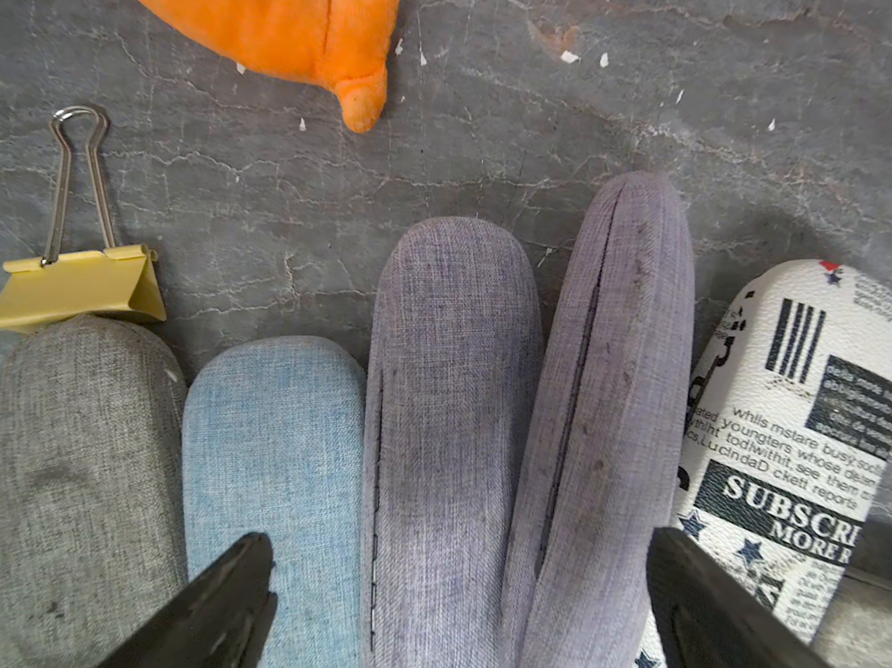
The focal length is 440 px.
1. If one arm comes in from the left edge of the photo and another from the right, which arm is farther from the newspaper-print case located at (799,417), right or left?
left
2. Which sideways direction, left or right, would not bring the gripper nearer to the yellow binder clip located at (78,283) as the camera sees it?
right
